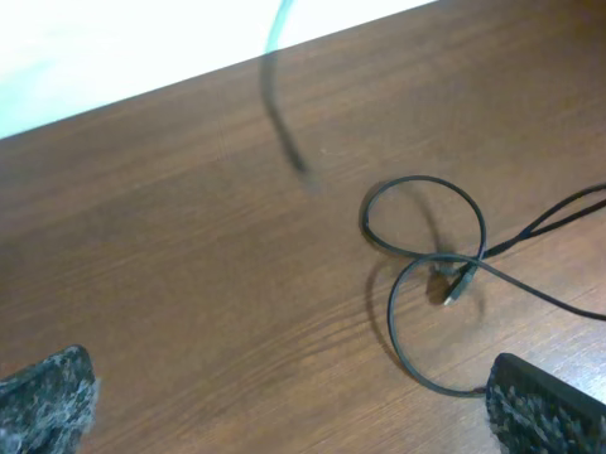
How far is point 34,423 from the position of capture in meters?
0.072

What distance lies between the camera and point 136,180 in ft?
1.632

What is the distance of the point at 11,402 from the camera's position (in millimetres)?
67

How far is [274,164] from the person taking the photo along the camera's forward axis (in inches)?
20.38

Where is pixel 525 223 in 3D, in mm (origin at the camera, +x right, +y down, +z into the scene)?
(268, -4, 494)

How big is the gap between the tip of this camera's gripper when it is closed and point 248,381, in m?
0.328

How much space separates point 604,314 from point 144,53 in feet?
2.038

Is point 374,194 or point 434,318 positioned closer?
point 434,318

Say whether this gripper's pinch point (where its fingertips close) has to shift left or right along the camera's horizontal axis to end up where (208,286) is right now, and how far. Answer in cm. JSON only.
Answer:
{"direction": "left", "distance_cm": 9.9}

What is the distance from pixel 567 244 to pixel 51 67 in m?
0.644

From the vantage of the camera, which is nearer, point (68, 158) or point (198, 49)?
point (68, 158)

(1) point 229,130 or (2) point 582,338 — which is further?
(1) point 229,130

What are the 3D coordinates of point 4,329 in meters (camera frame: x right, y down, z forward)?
(-0.303, 0.104, 0.408)

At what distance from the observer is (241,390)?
1.290 feet

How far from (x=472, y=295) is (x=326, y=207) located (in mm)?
191

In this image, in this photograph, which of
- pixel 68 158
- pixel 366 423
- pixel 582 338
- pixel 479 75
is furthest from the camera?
pixel 479 75

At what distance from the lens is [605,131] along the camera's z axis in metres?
0.569

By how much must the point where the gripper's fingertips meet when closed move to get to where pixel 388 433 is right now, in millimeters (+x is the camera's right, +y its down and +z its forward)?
(82, 159, 287)

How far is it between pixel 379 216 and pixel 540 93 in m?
0.333

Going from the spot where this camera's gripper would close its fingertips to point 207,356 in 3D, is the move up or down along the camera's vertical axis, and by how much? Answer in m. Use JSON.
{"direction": "down", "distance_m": 0.095}

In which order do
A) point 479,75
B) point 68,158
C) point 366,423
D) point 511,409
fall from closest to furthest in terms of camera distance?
1. point 511,409
2. point 366,423
3. point 68,158
4. point 479,75

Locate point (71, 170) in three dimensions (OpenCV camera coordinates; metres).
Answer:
(-0.286, -0.069, 0.500)

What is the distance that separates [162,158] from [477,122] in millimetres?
426

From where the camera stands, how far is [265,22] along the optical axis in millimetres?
565

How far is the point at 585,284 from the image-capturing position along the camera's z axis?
0.461 metres

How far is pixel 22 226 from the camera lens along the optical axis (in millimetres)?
462

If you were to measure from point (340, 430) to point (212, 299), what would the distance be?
0.593 ft
